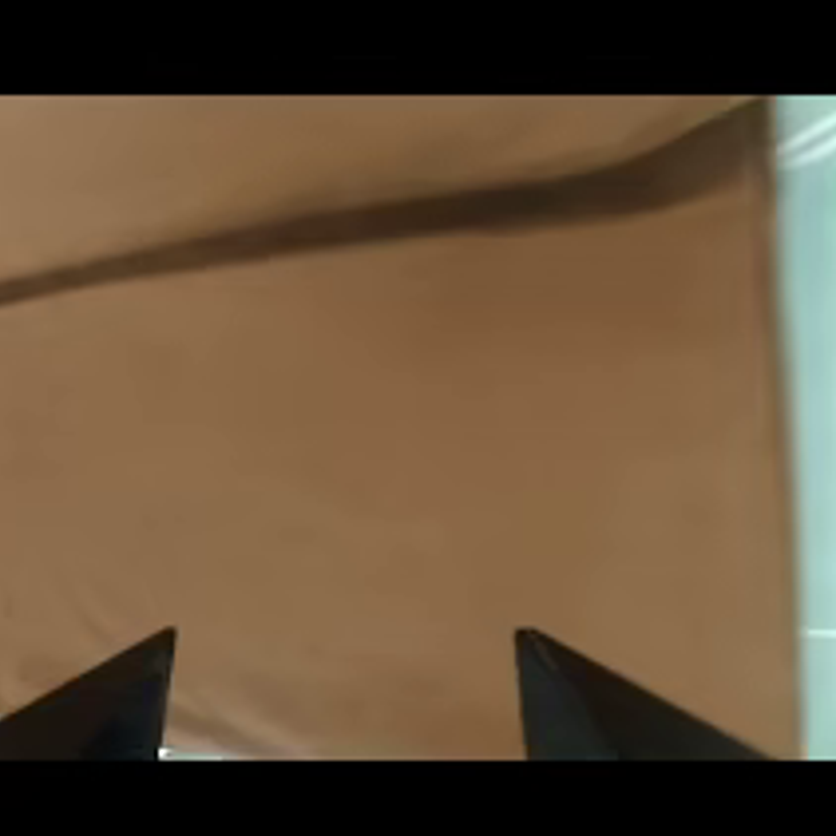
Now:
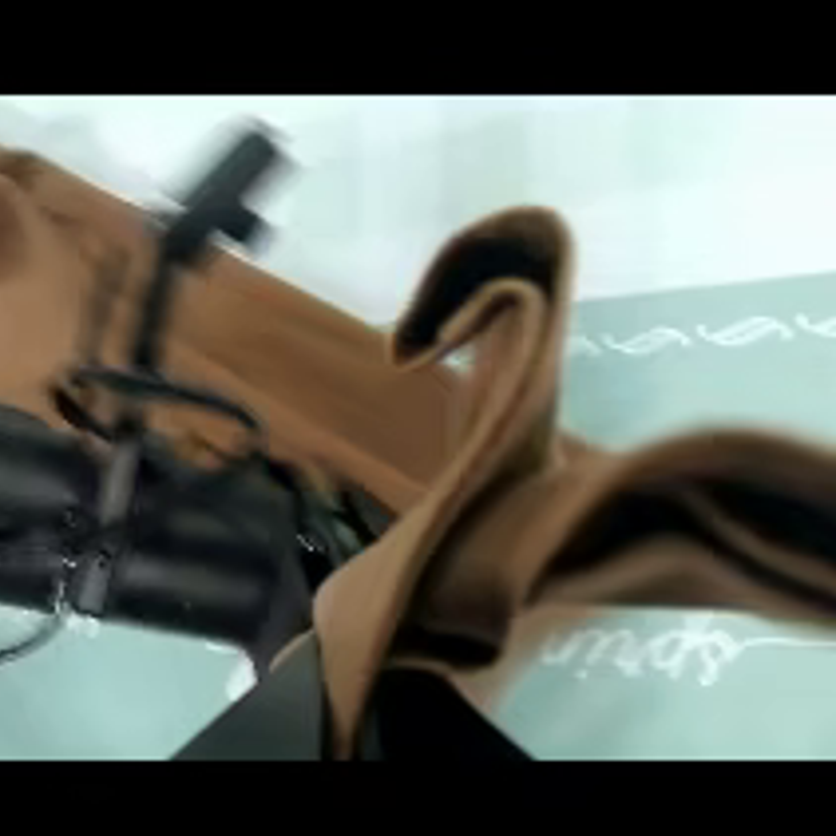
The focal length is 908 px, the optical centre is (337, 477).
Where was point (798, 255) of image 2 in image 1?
out of view
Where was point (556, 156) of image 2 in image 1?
out of view
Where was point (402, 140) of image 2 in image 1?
out of view
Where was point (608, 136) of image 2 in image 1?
out of view
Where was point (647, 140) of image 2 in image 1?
out of view
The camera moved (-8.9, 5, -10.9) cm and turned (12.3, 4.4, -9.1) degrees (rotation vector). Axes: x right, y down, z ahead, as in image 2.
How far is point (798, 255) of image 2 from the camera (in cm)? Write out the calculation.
Match in image 1: out of view, so can't triangulate
Estimated depth ≈ 33.6 cm
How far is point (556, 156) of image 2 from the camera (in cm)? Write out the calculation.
Match in image 1: out of view, so can't triangulate
Estimated depth ≈ 37.8 cm
